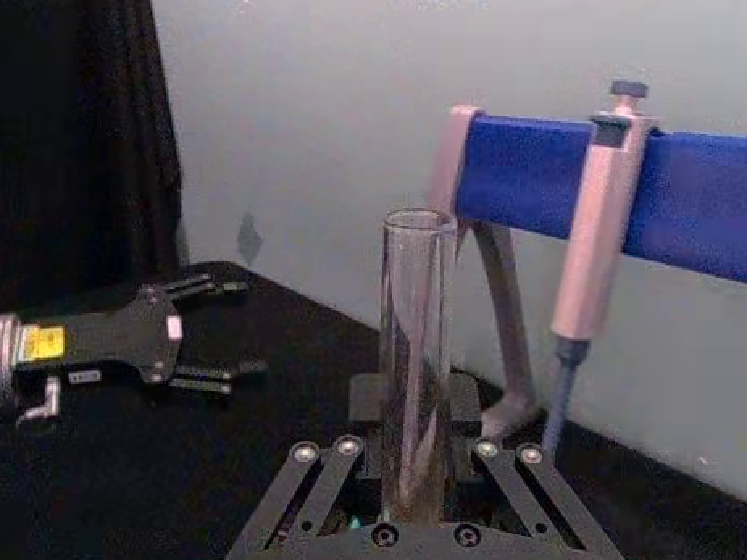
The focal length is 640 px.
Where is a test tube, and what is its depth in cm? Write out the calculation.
Pixel: (417, 233)
Edge pixels: (382, 364), (449, 367)
Span in the image = √((449 − 382)² + (367 − 364)²) = 67 px
Real span ≈ 1.5 cm
Distance from the camera = focal length × real span / span in the image = 640 × 1.5 / 67 = 14.3 cm
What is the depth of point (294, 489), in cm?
12.2
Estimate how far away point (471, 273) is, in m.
0.600
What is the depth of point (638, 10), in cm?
43.7
